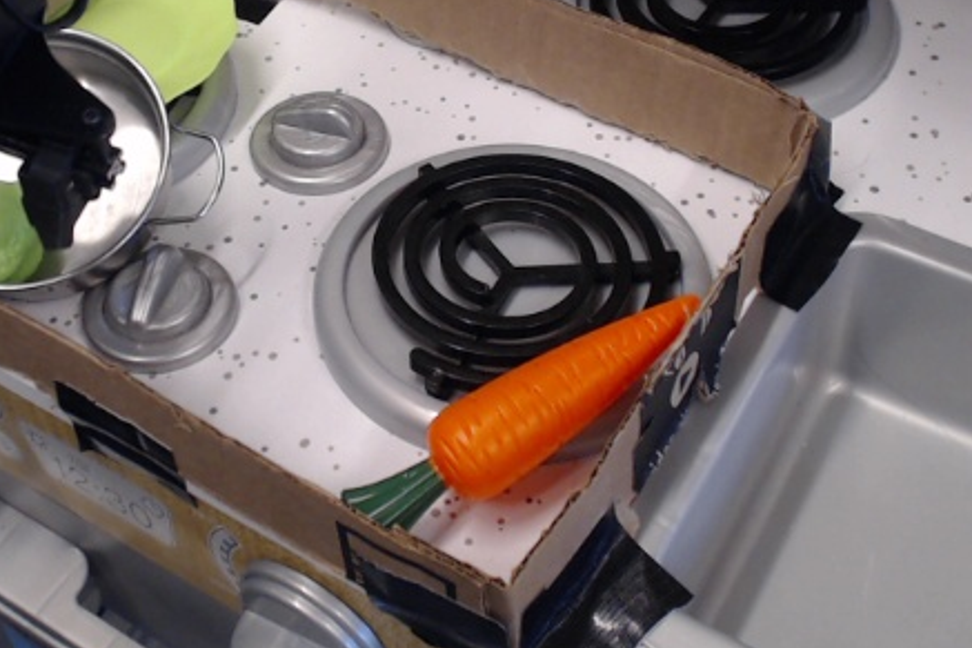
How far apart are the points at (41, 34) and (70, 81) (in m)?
0.019
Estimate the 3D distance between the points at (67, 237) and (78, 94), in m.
0.057
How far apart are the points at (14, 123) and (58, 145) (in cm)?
1.5
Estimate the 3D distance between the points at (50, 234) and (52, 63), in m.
0.060
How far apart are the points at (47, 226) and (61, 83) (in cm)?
5.2
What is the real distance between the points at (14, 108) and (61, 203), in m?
0.033
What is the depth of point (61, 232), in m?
0.418
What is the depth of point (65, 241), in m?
0.425
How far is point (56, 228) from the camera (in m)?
0.416
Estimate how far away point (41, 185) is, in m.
0.394
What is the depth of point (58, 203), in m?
0.399
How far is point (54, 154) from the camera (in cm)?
39.2
